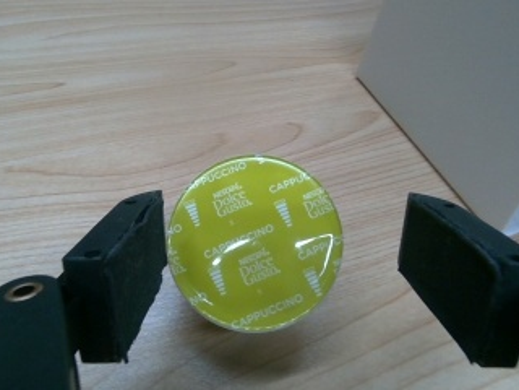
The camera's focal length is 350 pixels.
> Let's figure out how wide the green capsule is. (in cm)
Maybe 5.1 centimetres.
